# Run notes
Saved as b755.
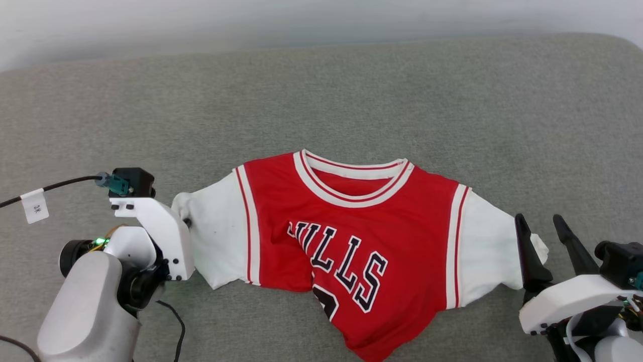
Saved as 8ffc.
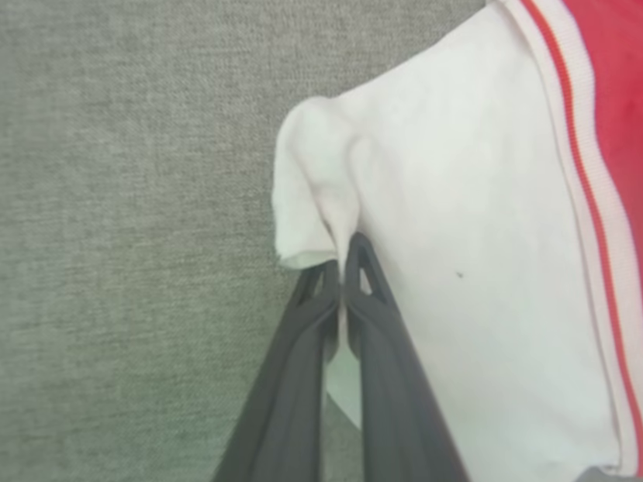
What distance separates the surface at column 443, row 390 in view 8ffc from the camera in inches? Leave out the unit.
4.4
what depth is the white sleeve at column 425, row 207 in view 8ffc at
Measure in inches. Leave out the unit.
4.4
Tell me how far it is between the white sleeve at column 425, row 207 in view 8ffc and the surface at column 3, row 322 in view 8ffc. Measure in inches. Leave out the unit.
4.8
